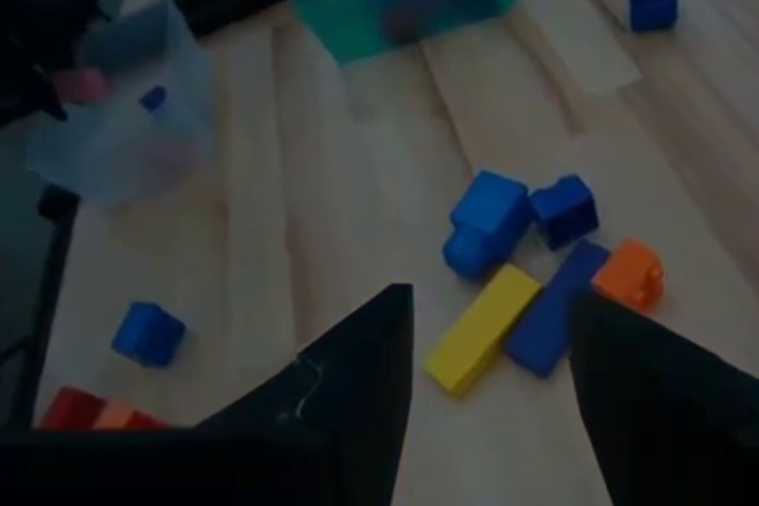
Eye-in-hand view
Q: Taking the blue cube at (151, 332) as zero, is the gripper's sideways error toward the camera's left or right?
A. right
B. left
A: A. right
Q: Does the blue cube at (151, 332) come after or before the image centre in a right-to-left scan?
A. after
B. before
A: A. after
